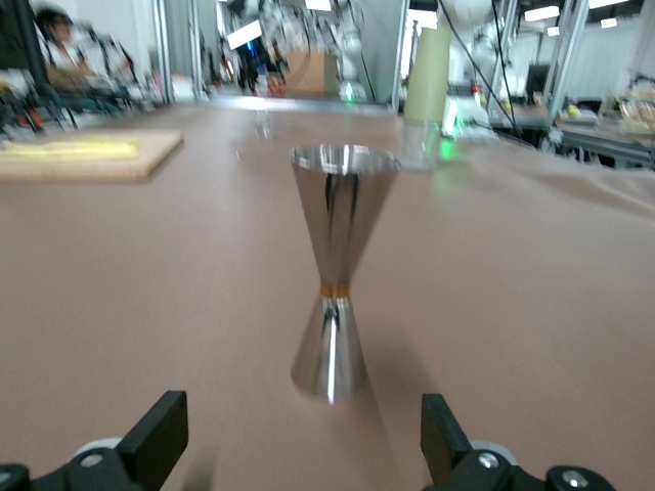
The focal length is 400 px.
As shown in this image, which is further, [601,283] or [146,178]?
[146,178]

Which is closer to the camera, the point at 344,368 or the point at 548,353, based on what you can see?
the point at 344,368

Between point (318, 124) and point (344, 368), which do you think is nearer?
point (344, 368)

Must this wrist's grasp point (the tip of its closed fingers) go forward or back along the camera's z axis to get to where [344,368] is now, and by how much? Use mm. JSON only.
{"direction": "forward", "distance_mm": 33}

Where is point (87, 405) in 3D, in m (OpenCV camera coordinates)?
(-0.112, 0.071, 0.180)

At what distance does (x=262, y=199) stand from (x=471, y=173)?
41.7 cm

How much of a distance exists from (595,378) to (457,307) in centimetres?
9.0

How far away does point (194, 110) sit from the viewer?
150.1 cm

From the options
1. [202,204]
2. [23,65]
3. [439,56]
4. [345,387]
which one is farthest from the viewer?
[23,65]

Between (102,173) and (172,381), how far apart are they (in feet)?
1.43

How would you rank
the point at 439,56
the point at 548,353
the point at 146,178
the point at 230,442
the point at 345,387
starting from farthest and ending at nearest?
the point at 439,56
the point at 146,178
the point at 548,353
the point at 345,387
the point at 230,442

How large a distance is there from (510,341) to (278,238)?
0.721 ft

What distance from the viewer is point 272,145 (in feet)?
2.83

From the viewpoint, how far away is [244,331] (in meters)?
0.24

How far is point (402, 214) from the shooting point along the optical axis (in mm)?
471

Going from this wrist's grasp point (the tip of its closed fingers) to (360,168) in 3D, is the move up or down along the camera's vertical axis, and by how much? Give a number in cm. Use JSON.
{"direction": "up", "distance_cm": 9.4}

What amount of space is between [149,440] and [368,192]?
11.2 cm

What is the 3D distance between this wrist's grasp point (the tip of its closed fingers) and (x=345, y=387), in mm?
37

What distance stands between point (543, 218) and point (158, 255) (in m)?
0.44

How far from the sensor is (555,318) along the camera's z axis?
0.900 ft

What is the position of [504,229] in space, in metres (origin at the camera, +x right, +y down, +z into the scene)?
(0.194, -0.023, 0.444)

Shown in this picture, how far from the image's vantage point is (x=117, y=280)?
0.939 ft

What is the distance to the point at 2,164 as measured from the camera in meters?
0.51

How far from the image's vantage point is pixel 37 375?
0.20 meters

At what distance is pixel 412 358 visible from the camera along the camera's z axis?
0.23 metres

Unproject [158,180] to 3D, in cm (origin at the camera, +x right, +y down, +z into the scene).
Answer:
(-23.8, -9.6, 54.4)

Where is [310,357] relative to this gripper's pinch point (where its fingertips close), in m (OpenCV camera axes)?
(0.000, -0.006, 0.041)
